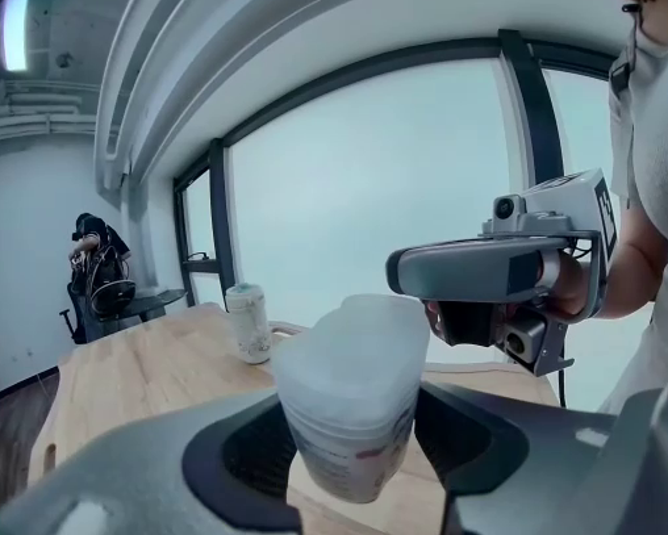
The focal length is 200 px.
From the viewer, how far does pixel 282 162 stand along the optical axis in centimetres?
99.6

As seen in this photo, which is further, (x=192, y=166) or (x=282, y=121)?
(x=192, y=166)

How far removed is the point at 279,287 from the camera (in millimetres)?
1144

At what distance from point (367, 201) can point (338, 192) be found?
14.5cm

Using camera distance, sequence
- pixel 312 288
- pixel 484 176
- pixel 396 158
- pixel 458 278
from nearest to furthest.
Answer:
1. pixel 458 278
2. pixel 484 176
3. pixel 396 158
4. pixel 312 288

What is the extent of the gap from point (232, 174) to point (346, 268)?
1055 mm

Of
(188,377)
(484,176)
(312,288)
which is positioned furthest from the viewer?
(312,288)

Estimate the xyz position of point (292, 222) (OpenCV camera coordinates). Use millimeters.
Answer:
(-213, -231, 1013)

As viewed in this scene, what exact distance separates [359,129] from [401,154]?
0.22 m

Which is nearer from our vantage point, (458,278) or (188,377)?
(458,278)

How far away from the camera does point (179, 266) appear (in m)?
1.77

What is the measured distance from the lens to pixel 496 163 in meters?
0.51

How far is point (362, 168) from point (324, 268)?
1.563 feet

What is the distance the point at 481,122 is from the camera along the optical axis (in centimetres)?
50.9

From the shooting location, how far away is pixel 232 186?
4.120 feet

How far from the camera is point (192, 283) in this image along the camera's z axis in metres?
1.83

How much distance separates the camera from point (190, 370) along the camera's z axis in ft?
1.33

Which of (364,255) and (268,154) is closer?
(364,255)

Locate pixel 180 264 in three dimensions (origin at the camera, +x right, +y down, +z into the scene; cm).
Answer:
(-155.4, -5.5, 178.3)

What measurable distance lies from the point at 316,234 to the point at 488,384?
85.9 centimetres

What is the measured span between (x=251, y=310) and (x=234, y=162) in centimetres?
124.1

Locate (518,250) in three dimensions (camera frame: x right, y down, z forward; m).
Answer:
(0.087, -0.010, 0.071)

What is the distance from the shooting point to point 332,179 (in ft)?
2.81
